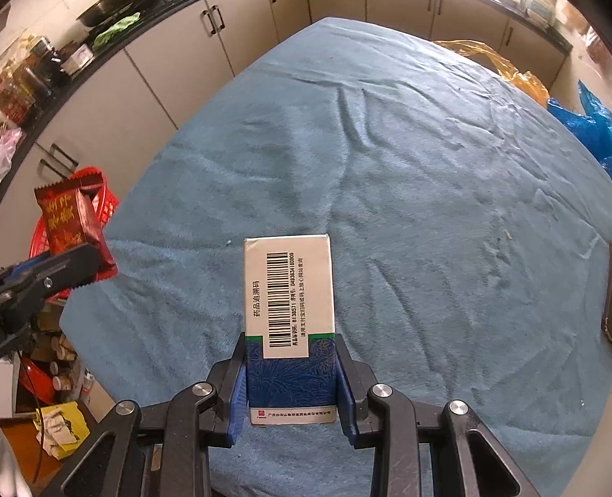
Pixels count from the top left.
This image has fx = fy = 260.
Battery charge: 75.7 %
[request] So how far away from us is the medicine box @ (288, 301) in this picture, in inches? A rough figure will do. Digits only.
[reply] 4
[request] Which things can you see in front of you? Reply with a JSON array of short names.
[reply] ["white and blue box with a barcode", "blue tablecloth", "red snack packet", "red basket", "blue plastic bag", "yellow plastic bag", "white cabinets", "dark countertop", "black gripper"]
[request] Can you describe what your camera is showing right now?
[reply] A black gripper holds a white and blue box with a barcode over a table covered in a blue cloth, while another gripper on the left holds a red packet in a kitchen with white cabinets.
[request] how far behind pixel (100, 238), depth-wise, is pixel (315, 190), in inches? A rough figure will do. Digits only.
[reply] 4
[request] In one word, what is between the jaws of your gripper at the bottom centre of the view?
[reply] Box
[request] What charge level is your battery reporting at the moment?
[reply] It reads 75.7 %.
[request] Pixel (369, 85): less than 30 inches from camera? Write 1 for yes and 0 for no.
[reply] 1
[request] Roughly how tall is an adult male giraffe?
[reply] An adult male giraffe is roughly 5 to 5.5 metres tall.
[request] Camera-to-pixel (467, 284) range, in inches? A rough figure will do. Digits only.
[reply] 7
